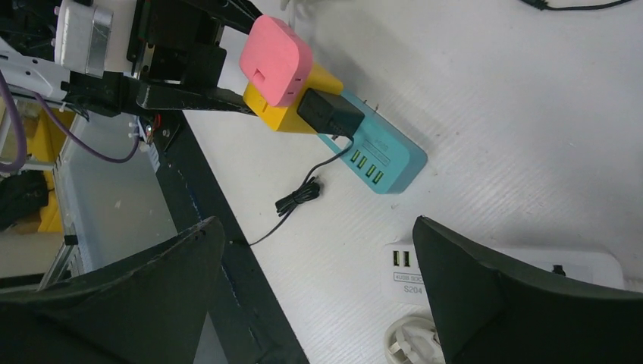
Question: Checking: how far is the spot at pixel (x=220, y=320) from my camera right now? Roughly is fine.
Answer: 444 mm

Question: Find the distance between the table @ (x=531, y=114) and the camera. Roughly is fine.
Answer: 248 mm

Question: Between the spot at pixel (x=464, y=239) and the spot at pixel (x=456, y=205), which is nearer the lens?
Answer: The spot at pixel (x=464, y=239)

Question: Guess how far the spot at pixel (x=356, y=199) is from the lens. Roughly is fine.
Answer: 334 mm

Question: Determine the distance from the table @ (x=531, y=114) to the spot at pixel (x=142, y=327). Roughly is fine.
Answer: 279 mm

